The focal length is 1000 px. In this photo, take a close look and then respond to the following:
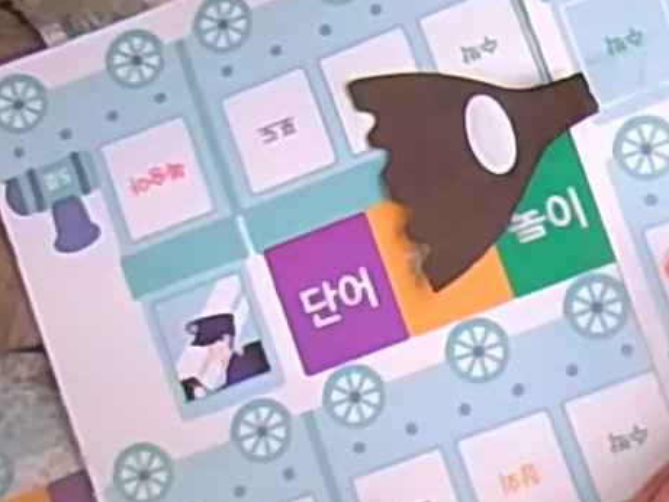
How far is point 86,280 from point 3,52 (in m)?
0.171

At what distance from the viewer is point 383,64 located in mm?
630

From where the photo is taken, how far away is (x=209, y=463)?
0.668 meters

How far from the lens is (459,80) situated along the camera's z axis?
2.023ft

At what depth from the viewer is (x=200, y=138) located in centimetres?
66.6

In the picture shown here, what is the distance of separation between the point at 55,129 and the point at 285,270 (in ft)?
0.601

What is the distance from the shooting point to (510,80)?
0.606 meters

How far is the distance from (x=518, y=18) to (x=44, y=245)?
342 millimetres

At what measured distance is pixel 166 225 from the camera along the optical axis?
2.207 ft

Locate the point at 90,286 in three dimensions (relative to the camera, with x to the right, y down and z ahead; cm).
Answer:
(-15.6, 2.1, 68.3)

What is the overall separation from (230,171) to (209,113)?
0.040m

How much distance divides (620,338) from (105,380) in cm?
32.9

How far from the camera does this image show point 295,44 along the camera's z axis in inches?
25.46

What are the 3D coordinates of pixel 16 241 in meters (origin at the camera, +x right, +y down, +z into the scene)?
(-0.205, -0.009, 0.691)

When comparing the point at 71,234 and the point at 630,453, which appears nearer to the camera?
the point at 630,453

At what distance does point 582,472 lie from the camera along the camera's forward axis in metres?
0.604

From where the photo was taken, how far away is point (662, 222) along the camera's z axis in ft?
1.941

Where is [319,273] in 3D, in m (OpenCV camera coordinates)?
(-0.008, 0.013, 0.643)

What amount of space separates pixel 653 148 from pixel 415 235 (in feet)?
0.509
